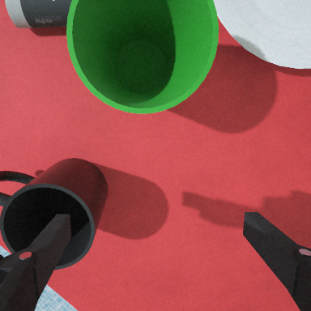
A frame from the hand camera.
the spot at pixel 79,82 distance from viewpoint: 23.2 cm.
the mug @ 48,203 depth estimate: 25.2 cm.
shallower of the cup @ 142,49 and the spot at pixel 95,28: The spot at pixel 95,28.
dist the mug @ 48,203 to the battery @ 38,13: 18.2 cm.
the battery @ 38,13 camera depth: 19.0 cm.
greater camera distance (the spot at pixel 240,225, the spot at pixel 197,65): The spot at pixel 240,225.
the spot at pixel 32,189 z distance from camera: 21.6 cm.
